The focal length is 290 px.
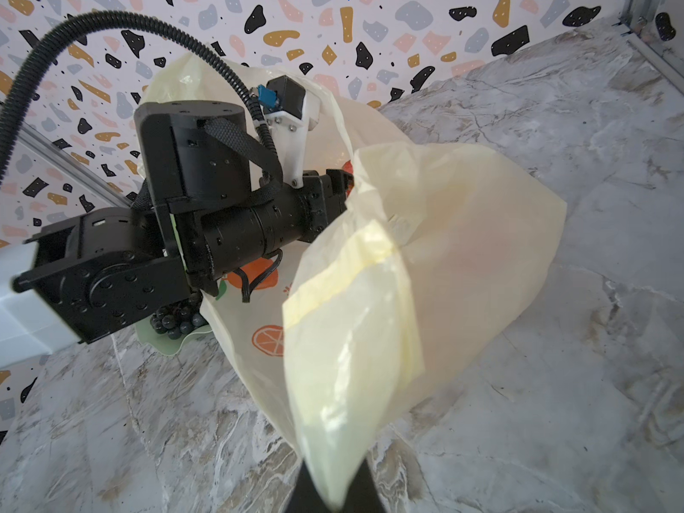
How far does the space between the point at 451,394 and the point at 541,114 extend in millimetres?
372

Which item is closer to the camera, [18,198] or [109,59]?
[109,59]

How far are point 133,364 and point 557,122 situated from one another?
733mm

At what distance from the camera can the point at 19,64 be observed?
54.5cm

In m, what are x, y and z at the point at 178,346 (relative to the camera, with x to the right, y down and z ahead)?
(-0.217, 0.112, 0.377)

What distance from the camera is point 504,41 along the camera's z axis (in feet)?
1.636

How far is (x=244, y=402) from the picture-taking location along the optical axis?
0.364 m

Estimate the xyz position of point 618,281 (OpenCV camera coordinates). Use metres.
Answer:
(0.256, 0.022, 0.273)

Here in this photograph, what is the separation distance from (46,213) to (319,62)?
74.1 centimetres

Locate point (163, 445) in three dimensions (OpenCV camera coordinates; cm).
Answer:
(-23.9, 23.6, 37.9)

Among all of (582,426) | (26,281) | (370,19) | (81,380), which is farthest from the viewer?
(81,380)

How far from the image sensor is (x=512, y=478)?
0.771 ft

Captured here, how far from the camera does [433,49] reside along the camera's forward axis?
1.688 feet

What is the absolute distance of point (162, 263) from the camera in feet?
0.621

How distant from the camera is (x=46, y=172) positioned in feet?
2.257

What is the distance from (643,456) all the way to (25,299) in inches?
16.41

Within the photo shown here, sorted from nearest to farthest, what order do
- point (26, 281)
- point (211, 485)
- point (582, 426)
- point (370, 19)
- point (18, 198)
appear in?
point (26, 281) → point (582, 426) → point (211, 485) → point (370, 19) → point (18, 198)

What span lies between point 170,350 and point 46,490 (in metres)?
0.305

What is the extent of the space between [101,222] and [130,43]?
52.4 cm

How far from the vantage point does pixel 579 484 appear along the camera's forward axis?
0.219 metres

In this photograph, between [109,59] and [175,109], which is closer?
[175,109]

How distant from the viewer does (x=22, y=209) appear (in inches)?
25.38

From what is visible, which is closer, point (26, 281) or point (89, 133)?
point (26, 281)
